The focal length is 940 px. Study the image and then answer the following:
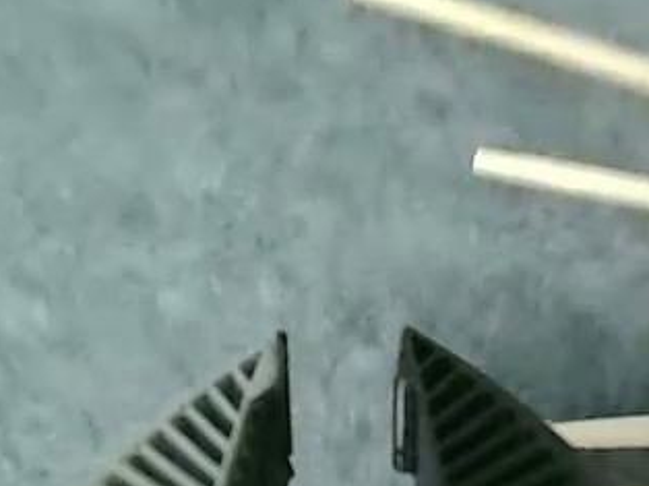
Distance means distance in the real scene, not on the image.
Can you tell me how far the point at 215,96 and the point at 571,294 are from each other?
76mm

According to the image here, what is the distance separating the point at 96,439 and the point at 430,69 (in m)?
0.091

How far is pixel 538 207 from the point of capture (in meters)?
0.170

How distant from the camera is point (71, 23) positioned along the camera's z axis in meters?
0.185

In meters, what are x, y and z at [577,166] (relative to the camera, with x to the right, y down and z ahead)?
(0.046, -0.014, 0.170)

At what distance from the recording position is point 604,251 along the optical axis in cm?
16.7

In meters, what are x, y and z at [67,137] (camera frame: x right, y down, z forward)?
(-0.049, -0.020, 0.181)

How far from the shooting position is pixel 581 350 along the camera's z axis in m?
0.165

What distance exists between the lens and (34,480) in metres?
0.169

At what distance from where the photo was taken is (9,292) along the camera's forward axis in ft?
0.576

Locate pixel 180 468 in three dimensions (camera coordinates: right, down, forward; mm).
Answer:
(-16, 25, 103)

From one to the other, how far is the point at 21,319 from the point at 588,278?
103 millimetres

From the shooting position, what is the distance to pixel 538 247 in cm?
16.9

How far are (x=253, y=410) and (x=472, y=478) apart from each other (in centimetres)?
2.7

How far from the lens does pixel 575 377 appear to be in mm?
164

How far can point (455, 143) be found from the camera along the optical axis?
17.4cm

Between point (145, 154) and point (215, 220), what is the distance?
0.019m

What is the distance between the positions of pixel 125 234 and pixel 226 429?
74 mm
